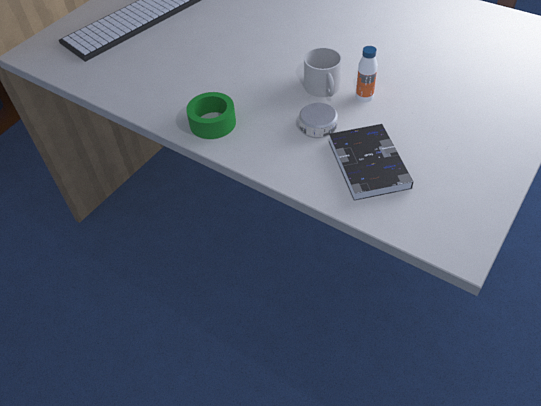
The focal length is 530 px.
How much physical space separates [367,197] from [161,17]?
844mm

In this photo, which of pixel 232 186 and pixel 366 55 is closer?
pixel 366 55

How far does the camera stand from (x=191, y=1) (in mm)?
1546

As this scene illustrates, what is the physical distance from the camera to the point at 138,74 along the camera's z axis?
1354 millimetres

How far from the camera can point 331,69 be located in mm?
1203

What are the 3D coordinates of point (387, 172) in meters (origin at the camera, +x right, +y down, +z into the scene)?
(0.236, -0.062, 1.066)

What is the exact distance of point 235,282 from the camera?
5.817ft

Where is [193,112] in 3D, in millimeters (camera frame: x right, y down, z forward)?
(-170, -200, 1173)

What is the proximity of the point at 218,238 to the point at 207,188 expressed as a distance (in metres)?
0.248

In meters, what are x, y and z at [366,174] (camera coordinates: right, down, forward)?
(0.192, -0.056, 1.064)

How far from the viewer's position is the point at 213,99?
121.3cm

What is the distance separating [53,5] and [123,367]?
1076 mm

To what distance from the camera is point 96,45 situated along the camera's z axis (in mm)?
1416

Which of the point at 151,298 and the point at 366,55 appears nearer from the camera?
the point at 366,55

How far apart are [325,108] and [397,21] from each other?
1.493 ft

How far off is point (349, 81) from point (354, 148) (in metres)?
0.256

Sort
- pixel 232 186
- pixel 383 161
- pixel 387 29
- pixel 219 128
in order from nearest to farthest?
1. pixel 383 161
2. pixel 219 128
3. pixel 387 29
4. pixel 232 186

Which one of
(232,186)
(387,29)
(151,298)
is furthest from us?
(232,186)

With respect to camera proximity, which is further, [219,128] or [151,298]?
[151,298]

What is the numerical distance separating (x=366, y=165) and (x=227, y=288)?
84.0cm

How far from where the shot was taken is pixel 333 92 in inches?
47.55

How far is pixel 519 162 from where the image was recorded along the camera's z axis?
3.593 feet

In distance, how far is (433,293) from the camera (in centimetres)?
171.1
